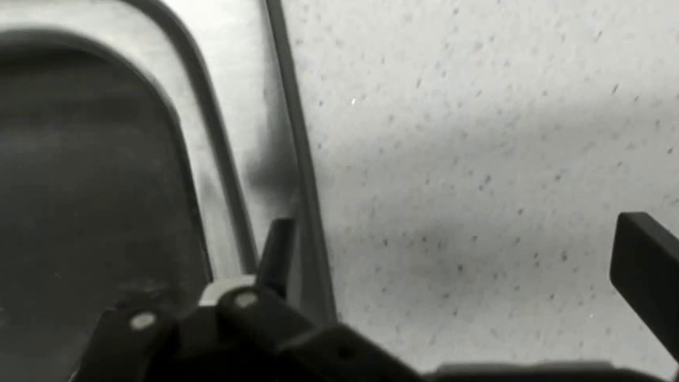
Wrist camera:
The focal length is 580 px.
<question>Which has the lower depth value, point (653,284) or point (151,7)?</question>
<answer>Point (653,284) is closest.</answer>
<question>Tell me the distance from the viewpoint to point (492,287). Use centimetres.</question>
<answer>Its depth is about 26.5 cm.</answer>
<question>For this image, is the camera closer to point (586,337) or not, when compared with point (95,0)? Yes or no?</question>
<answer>No.</answer>
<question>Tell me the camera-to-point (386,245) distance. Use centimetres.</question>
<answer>Close to 25.5 cm.</answer>
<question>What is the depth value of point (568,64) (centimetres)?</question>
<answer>The depth is 23.8 cm.</answer>
